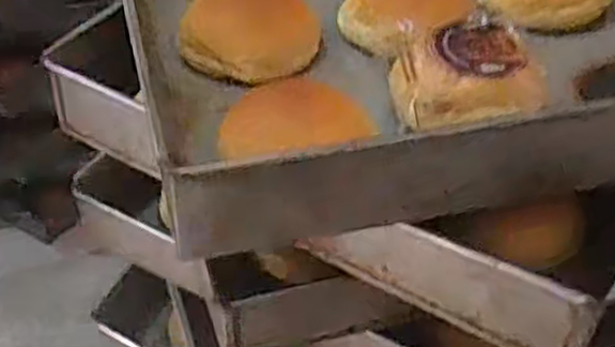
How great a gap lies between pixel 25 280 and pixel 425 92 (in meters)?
0.965

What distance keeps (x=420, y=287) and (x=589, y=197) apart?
115mm

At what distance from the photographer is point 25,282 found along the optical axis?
124.7 cm

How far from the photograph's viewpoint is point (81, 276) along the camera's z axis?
125.0 centimetres

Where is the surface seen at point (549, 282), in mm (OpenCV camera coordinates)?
(121, 55, 403)

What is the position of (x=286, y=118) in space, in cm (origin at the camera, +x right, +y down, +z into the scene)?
(-1.2, -3.0, 43.6)

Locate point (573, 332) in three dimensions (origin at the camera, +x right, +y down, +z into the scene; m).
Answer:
(0.140, 0.084, 0.423)

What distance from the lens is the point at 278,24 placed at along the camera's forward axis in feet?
1.738

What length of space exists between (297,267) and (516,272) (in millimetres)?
187

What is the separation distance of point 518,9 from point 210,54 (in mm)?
229

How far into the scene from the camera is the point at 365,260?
48.0 cm

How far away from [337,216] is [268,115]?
2.69 inches

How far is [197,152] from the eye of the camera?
0.460 meters

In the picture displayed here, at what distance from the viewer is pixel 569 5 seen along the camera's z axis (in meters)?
0.574

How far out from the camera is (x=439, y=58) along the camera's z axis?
47.7cm

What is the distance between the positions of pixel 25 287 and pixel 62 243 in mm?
93

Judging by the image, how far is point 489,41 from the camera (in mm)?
481

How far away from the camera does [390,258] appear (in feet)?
1.550
